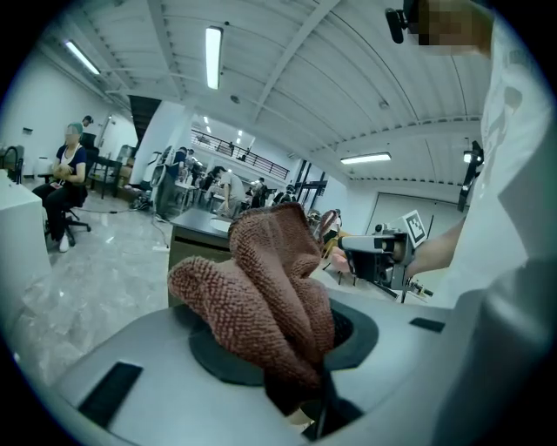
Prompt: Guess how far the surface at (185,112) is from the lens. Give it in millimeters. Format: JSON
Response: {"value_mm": 2183}

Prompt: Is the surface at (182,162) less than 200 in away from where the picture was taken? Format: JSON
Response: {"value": true}

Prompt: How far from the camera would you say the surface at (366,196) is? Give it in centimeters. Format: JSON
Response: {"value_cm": 361.8}

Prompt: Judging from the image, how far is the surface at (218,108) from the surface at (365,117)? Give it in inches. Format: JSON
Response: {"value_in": 125.0}

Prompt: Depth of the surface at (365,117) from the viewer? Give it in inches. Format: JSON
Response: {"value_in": 63.3}

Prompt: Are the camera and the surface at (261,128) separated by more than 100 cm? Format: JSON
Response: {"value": true}

